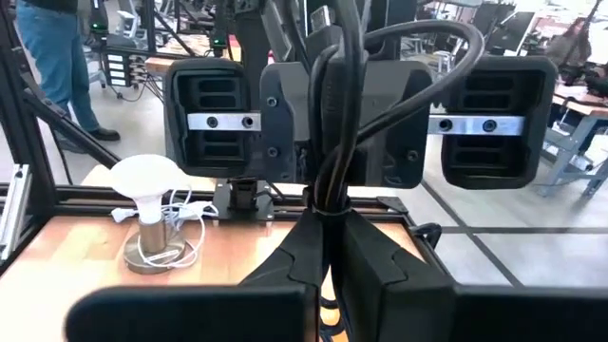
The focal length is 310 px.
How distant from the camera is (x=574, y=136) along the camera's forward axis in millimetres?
2612

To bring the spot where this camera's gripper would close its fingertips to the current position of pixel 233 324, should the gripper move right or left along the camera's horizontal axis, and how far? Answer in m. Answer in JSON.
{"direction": "left", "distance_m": 0.018}

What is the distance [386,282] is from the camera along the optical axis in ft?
0.201

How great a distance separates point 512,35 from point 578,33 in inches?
22.91

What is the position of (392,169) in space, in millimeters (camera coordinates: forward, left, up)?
(123, -36, 0)

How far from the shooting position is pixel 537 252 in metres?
2.089

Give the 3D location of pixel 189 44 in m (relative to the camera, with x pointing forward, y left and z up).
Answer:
(1.993, 0.733, 0.816)

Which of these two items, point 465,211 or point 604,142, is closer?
point 465,211

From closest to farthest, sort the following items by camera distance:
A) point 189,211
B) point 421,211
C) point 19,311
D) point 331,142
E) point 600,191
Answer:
point 331,142 < point 19,311 < point 189,211 < point 421,211 < point 600,191

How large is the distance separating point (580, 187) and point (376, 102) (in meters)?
4.086

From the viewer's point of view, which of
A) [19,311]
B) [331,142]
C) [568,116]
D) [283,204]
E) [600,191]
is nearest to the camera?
[331,142]

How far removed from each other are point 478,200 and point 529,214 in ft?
1.328

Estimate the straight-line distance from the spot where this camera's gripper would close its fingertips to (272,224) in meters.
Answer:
0.551

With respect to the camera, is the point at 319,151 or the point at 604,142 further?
the point at 604,142

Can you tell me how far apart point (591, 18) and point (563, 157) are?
5.229 feet

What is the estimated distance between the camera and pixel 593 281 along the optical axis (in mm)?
1902

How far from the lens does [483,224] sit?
2.287 metres

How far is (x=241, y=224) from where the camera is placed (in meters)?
0.632

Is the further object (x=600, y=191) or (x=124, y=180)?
(x=600, y=191)

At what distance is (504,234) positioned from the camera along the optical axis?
7.271 ft

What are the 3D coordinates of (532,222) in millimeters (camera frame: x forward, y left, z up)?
(2404, -1811, -417)

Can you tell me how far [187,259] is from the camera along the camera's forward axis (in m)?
0.530

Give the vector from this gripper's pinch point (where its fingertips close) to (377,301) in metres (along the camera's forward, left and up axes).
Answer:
(-0.044, -0.005, -0.010)

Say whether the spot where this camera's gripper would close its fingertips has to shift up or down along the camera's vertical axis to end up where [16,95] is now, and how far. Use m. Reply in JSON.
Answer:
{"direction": "up", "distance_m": 0.132}

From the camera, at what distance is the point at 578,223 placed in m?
2.479

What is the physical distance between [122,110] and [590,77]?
179.91 inches

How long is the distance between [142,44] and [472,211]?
2.641 metres
